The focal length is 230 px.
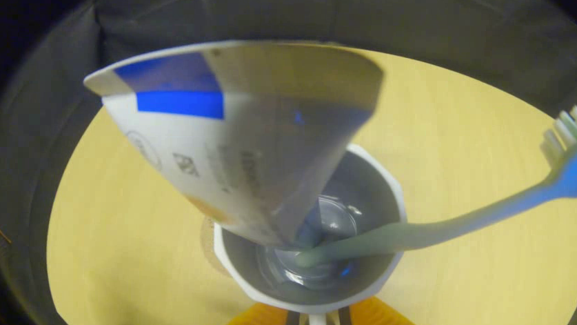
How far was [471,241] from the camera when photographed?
14.3 cm

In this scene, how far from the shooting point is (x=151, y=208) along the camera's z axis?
0.19m

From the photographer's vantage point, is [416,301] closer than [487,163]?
Yes

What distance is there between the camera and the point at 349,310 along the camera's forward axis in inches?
3.17

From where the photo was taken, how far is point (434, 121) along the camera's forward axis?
234 millimetres

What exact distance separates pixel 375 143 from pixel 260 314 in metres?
0.21

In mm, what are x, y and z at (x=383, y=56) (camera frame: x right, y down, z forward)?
(160, -225, 329)

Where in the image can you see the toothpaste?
(233, 144)

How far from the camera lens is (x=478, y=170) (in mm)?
187

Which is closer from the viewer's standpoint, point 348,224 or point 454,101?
point 348,224

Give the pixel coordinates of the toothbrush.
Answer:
(481, 214)

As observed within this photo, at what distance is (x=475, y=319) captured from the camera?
0.309ft

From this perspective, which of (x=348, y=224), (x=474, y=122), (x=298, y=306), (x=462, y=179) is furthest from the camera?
(x=474, y=122)

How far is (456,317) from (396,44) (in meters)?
0.50

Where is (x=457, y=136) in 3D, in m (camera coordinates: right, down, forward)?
(0.209, -0.047, 0.217)

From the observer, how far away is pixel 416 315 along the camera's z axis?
0.384ft

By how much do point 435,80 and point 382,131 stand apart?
0.19 meters

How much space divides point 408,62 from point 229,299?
0.46 metres

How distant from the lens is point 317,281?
10.9cm
